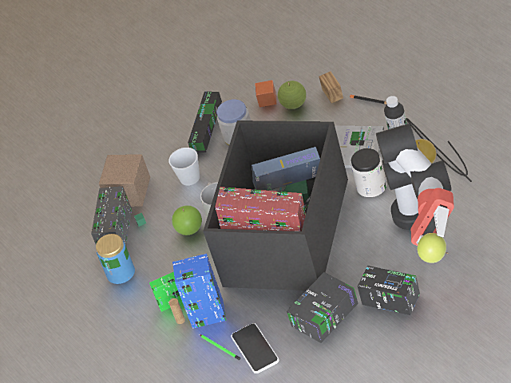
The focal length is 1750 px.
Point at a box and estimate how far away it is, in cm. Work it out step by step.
Pixel: (322, 307)
Endpoints: (300, 330), (344, 283)
Size in pixels = √((344 - 300)² + (330 - 283)²) = 64 px
True size ≈ 15.9 cm
Depth = focal length × true size / size in pixels = 1750 × 15.9 / 64 = 434.8 cm
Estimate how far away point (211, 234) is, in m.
4.32
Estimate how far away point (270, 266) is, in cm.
436.6
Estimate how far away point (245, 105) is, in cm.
490.9
